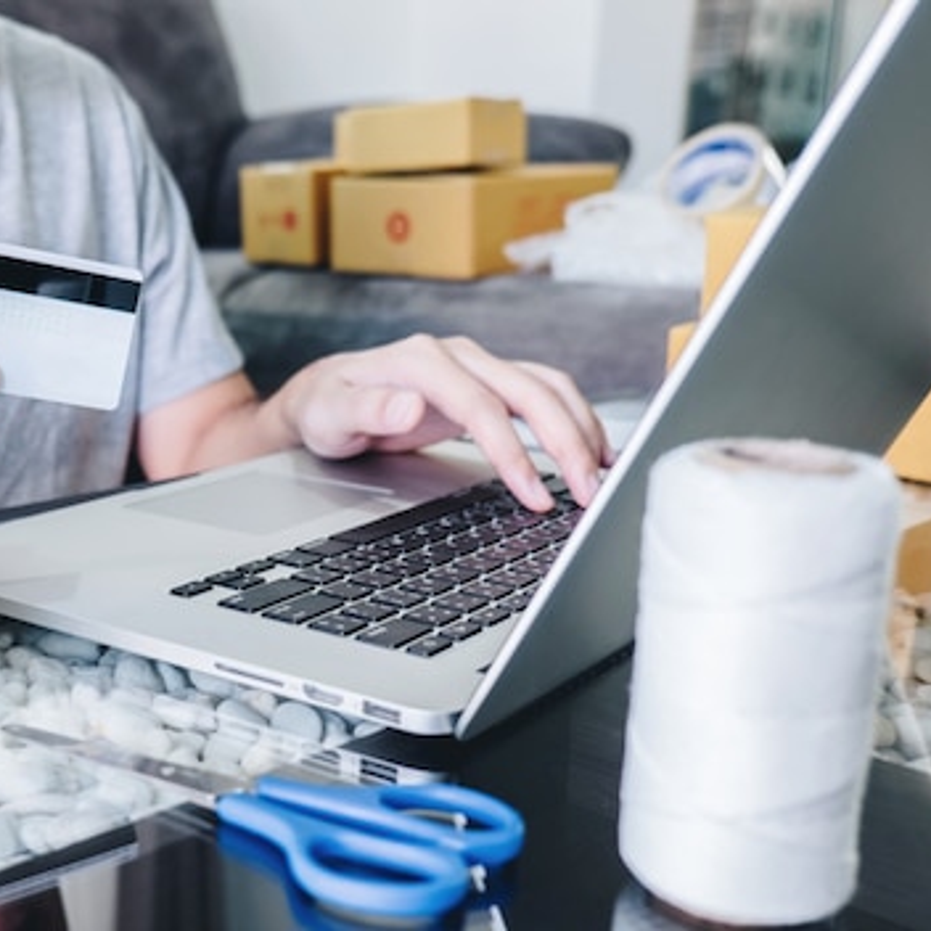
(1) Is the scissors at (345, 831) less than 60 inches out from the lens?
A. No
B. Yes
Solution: B. Yes
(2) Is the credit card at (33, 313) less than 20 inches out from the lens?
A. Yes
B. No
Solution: B. No
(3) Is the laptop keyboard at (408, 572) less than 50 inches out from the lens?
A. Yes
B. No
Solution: A. Yes
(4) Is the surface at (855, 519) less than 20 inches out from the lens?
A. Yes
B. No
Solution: B. No
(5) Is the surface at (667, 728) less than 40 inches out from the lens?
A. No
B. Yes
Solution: B. Yes
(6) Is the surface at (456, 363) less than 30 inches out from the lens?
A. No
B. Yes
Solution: A. No
